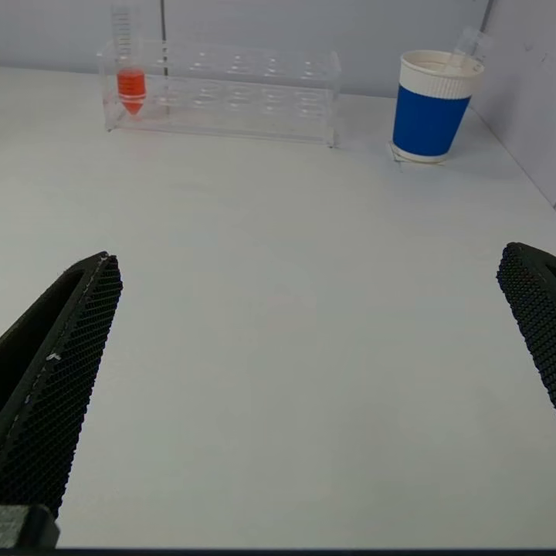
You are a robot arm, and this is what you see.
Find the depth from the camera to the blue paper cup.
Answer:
45.5 cm
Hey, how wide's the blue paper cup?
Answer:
6.3 cm
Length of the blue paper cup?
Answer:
11.0 cm
